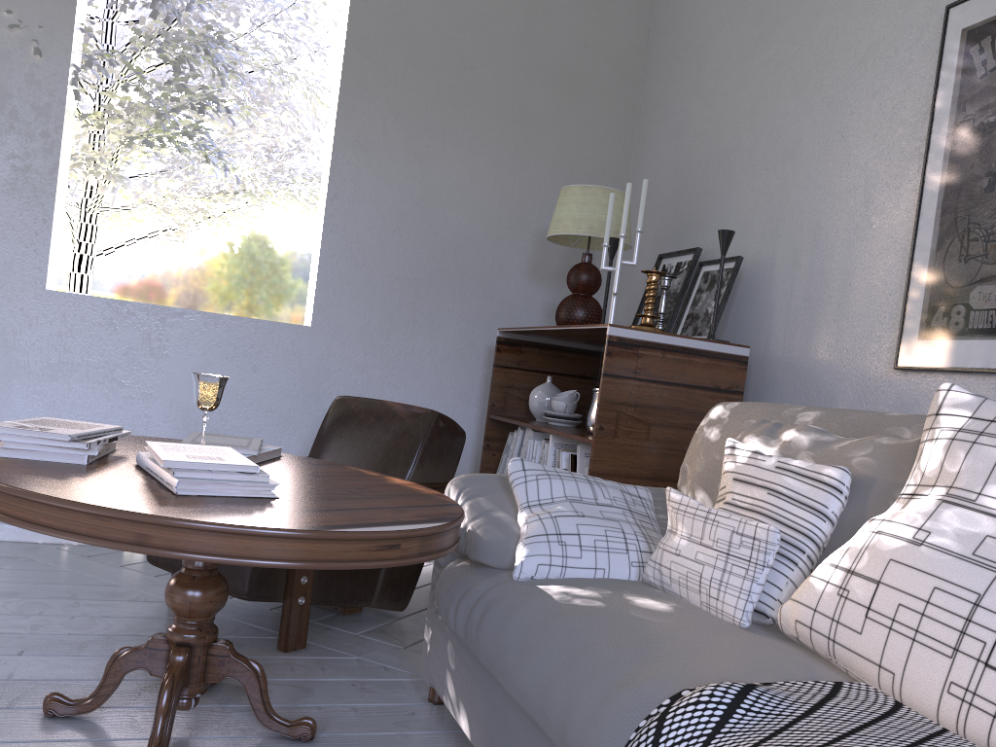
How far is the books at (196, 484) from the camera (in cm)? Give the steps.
Endpoints: (136, 464), (277, 495)
True size ≈ 22.3 cm
Size in the image = √((277 − 136)² + (495 − 464)²) = 144 px
Focal length ≈ 860 px
Depth = focal length × true size ÷ size in the image = 860 × 22.3 ÷ 144 = 133.2 cm
